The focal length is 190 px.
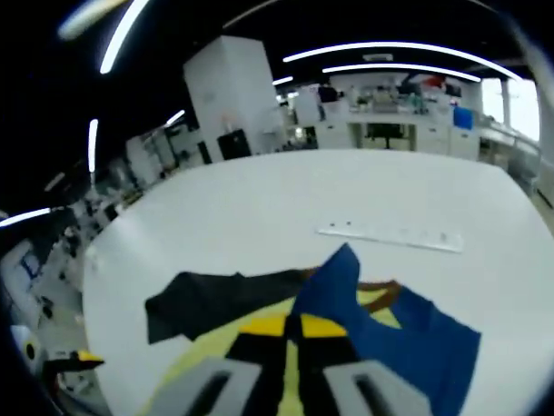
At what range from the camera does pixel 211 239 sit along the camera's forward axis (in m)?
0.46

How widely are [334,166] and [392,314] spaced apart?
0.58 m

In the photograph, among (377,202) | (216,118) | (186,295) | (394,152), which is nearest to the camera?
(186,295)

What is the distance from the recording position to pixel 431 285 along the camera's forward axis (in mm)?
194

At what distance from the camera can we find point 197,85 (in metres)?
2.38

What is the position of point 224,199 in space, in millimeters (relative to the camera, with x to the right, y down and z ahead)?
(-188, -33, 669)

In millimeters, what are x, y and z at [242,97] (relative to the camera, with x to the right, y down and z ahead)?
(-491, -1552, 2324)

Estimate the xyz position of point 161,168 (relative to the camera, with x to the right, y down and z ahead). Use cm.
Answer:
(-348.6, -126.0, 491.5)

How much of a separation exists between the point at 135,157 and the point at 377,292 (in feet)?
19.92

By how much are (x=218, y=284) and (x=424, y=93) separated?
253.47 inches

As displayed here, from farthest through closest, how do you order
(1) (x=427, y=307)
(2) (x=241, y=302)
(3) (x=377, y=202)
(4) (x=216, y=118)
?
(4) (x=216, y=118) > (3) (x=377, y=202) > (2) (x=241, y=302) > (1) (x=427, y=307)

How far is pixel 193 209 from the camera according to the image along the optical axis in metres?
0.68

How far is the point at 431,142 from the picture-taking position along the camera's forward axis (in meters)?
1.44

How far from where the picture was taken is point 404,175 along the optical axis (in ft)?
1.64

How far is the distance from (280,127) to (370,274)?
2.45 metres

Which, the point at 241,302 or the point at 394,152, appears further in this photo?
the point at 394,152

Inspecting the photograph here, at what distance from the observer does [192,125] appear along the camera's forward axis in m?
2.85

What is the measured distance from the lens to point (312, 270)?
0.954 feet

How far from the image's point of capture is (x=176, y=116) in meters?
4.70

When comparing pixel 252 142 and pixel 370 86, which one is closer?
pixel 252 142

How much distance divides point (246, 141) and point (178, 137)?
12.740ft

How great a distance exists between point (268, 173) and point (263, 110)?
233.5 centimetres

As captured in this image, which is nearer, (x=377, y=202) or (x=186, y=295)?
(x=186, y=295)
